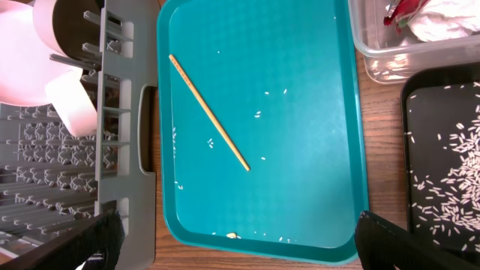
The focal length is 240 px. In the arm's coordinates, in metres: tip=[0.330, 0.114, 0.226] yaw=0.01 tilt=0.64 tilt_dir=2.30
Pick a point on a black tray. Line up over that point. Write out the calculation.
Black tray: pixel (442, 107)
Spot straight below the gripper: (320, 169)
Error right in the picture ≈ 0.122 m
Error up in the picture ≈ 0.071 m
Picture right, in the arm's axes = (cos(yaw), sin(yaw)) = (cos(0.01), sin(0.01)) = (1.000, 0.010)
Picture up, in the arm's axes = (-sin(yaw), cos(yaw)) = (-0.010, 1.000)
Move = error right × picture right + error up × picture up = 0.122 × (1.000, 0.010) + 0.071 × (-0.010, 1.000) = (0.121, 0.072) m
Goal = tip + move = (0.330, 0.114) + (0.121, 0.072) = (0.451, 0.186) m
Distance to move = √(0.121² + 0.072²) = 0.141 m
Lined up before the move (within 0.02 m)? 0.141 ≥ 0.02, so no
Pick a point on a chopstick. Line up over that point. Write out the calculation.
Chopstick: pixel (181, 70)
Spot straight below the gripper: (320, 169)
Error right in the picture ≈ -0.223 m
Error up in the picture ≈ 0.153 m
Picture right, in the arm's axes = (cos(yaw), sin(yaw)) = (cos(0.01), sin(0.01)) = (1.000, 0.010)
Picture up, in the arm's axes = (-sin(yaw), cos(yaw)) = (-0.010, 1.000)
Move = error right × picture right + error up × picture up = -0.223 × (1.000, 0.010) + 0.153 × (-0.010, 1.000) = (-0.225, 0.151) m
Goal = tip + move = (0.330, 0.114) + (-0.225, 0.151) = (0.105, 0.265) m
Distance to move = √((-0.225)² + 0.151²) = 0.271 m
Lined up before the move (within 0.02 m)? 0.271 ≥ 0.02, so no
